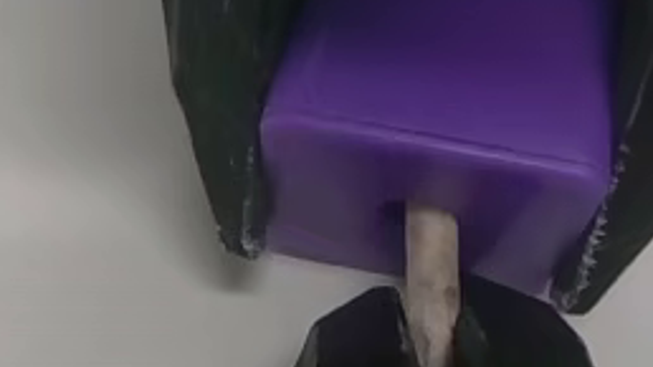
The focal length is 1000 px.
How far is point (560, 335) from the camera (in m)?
0.08
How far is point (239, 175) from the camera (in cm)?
8.6
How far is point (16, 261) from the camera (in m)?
0.10
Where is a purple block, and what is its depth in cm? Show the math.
Position in the image: (444, 74)
Edges: (284, 55), (608, 110)
Size in pixels = √((608 - 284)² + (110 - 55)²) = 329 px
True size ≈ 2.7 cm
Distance from the camera = focal length · true size / size in pixels = 1000 · 2.7 / 329 = 8.2 cm
